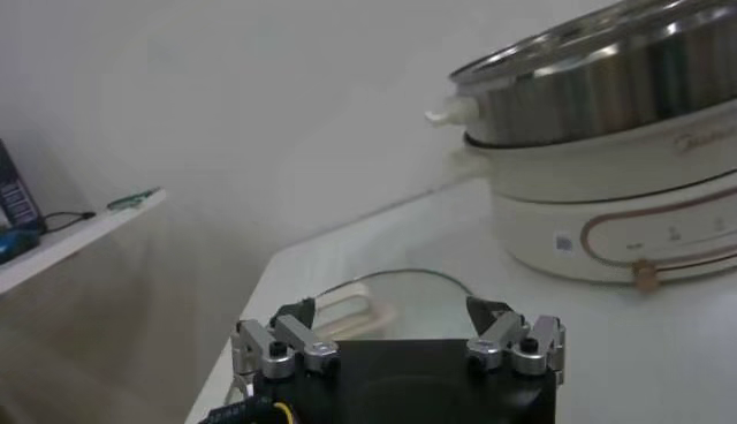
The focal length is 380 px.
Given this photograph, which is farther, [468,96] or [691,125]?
[468,96]

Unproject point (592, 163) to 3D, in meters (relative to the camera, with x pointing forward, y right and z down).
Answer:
(0.298, 0.175, -0.042)

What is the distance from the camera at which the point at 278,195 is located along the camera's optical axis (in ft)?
2.518

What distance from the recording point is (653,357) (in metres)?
0.269

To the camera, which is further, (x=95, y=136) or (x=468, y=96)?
(x=95, y=136)

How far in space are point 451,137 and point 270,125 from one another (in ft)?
1.148

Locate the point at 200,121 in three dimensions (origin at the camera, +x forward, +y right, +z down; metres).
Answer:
(0.724, -0.329, -0.180)

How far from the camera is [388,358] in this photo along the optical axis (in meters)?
0.161

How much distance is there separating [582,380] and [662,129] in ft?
0.620

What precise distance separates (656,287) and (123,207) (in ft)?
2.188

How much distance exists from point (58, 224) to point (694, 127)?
0.995 metres

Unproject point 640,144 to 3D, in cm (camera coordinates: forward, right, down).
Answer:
(27.6, 19.8, -5.2)

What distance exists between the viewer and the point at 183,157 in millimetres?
746

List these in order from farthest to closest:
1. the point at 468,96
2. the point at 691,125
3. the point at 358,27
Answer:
the point at 358,27 → the point at 468,96 → the point at 691,125

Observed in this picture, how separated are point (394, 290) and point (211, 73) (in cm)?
53.2

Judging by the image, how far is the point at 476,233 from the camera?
1.759ft

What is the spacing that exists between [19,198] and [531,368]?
2.890 feet

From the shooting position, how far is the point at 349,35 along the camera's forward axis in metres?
0.671

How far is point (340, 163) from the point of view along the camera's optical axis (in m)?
0.745

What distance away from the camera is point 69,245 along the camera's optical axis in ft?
1.511

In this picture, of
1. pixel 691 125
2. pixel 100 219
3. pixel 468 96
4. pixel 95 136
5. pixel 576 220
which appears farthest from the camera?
pixel 95 136

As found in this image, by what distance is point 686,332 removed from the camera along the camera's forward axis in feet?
0.908

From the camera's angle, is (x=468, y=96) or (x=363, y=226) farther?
(x=363, y=226)
